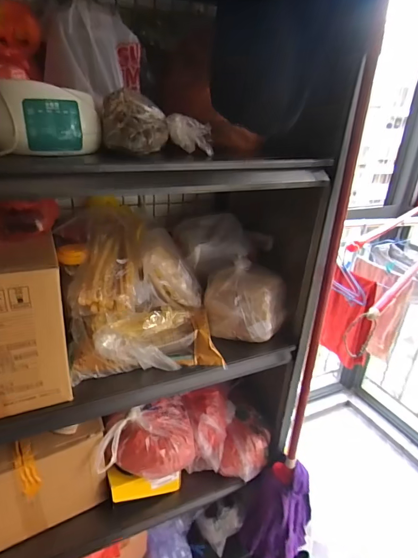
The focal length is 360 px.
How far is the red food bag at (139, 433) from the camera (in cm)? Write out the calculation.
Endpoints: (96, 450), (195, 450)
Actual size ≈ 24.9 cm
Size in the image = 195 - 96 = 99 px
Distance = focal length · actual size / size in the image = 360 · 24.9 / 99 = 90.5 cm
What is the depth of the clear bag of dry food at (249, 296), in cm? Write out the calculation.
Endpoints: (244, 259), (244, 341)
Actual size ≈ 20.2 cm
Size in the image = 341 - 259 = 82 px
Distance = focal length · actual size / size in the image = 360 · 20.2 / 82 = 88.7 cm
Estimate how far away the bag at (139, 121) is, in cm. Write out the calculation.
Endpoints: (135, 90), (135, 155)
Actual size ≈ 10.9 cm
Size in the image = 155 - 90 = 65 px
Distance = focal length · actual size / size in the image = 360 · 10.9 / 65 = 60.4 cm
